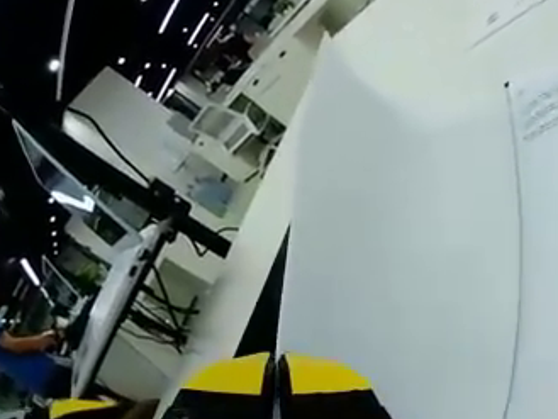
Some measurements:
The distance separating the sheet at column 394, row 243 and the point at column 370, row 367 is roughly 0.09 m.
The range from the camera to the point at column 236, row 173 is 3.59 m.
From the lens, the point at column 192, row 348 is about 0.46 m away.
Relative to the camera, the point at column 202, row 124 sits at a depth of 3.29 m.
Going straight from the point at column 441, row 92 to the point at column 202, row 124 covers 3.18 m.
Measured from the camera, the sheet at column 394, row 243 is 0.25 m away.
